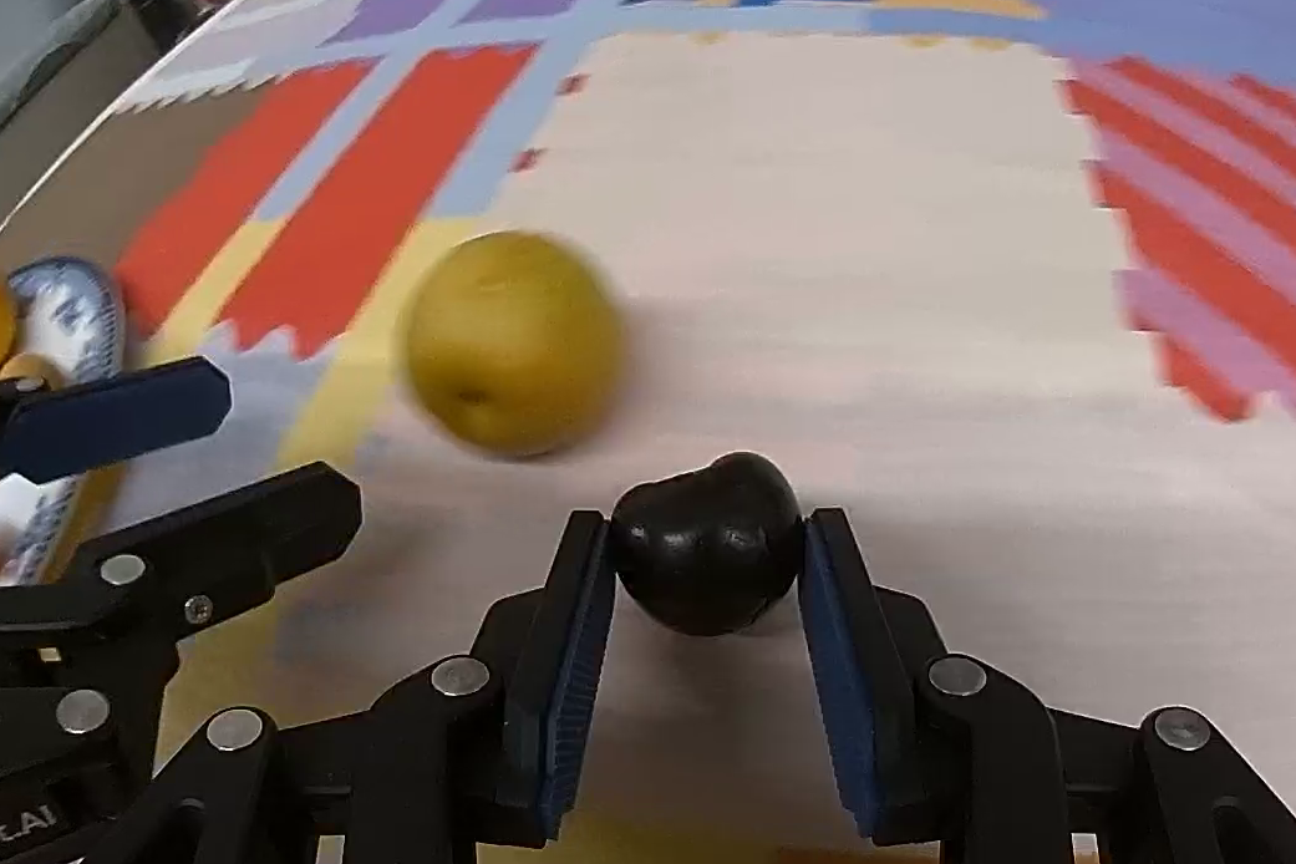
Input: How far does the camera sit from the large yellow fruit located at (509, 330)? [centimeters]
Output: Roughly 13.9 centimeters from the viewpoint.
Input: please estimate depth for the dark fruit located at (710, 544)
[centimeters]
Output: Roughly 10.3 centimeters.
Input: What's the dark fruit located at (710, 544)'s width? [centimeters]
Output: Probably around 2.7 centimeters.
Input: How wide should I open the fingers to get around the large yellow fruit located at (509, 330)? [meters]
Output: Roughly 0.046 meters.
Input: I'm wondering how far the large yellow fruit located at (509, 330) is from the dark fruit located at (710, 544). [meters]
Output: 0.059 meters
